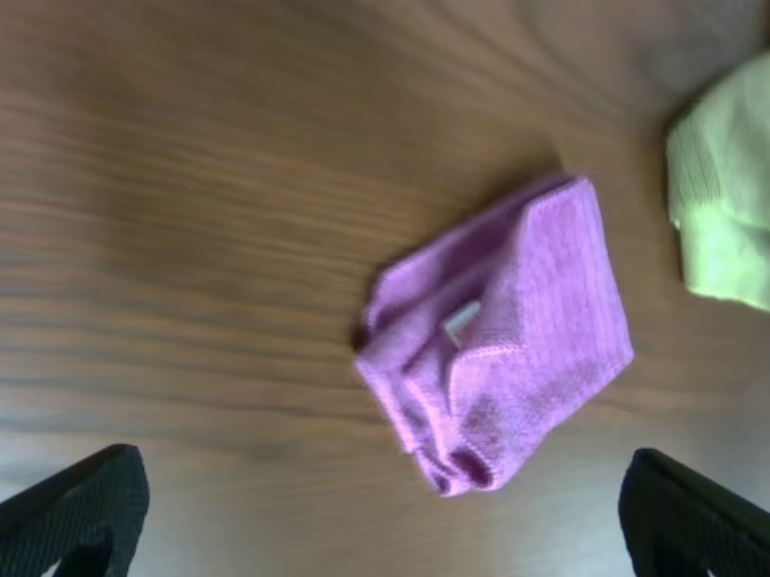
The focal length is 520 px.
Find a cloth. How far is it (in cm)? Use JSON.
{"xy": [477, 379], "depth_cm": 25.8}
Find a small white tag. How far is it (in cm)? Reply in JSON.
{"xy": [456, 326], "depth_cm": 25.7}
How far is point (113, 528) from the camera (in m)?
0.09
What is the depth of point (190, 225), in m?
0.21
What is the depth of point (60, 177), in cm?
19.0
